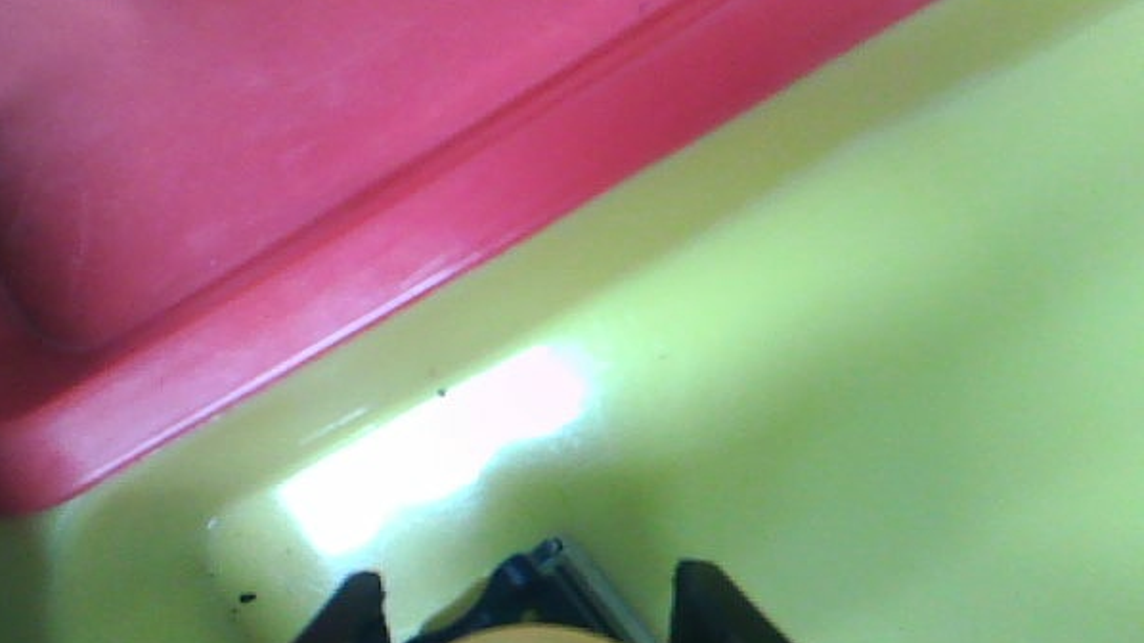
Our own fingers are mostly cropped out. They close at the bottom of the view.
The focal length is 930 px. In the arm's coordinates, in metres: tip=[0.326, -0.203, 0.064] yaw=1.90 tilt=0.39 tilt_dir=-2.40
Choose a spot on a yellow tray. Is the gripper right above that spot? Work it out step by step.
Yellow tray: at (827, 360)
Where the gripper would land: (543, 641)
Error right in the picture ~ 0.044 m
Error up in the picture ~ 0.035 m
Picture right, in the arm's axes = (cos(yaw), sin(yaw)) = (cos(1.90), sin(1.90)) = (-0.323, 0.946)
Picture up, in the arm's axes = (-sin(yaw), cos(yaw)) = (-0.946, -0.323)
Move = error right * picture right + error up * picture up = 0.044 * (-0.323, 0.946) + 0.035 * (-0.946, -0.323) = (-0.047, 0.030) m
New position = tip + move = (0.326, -0.203) + (-0.047, 0.030) = (0.279, -0.173) m
Length of the move = sqrt((-0.047)**2 + 0.030**2) = 0.056 m
Lined up (within 0.02 m)? 0.056 >= 0.02, so no
